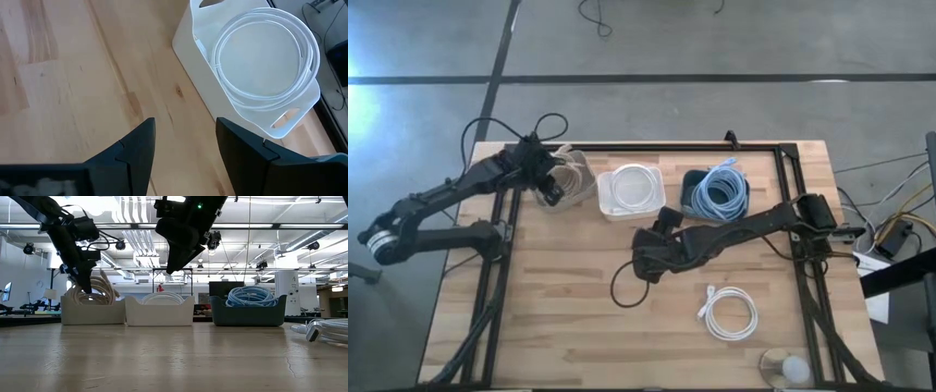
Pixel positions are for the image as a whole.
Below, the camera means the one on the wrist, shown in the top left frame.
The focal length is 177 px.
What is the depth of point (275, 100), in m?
0.24
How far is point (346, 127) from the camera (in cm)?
186.9
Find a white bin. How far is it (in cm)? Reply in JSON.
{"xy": [261, 60], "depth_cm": 29.8}
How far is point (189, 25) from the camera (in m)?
0.21
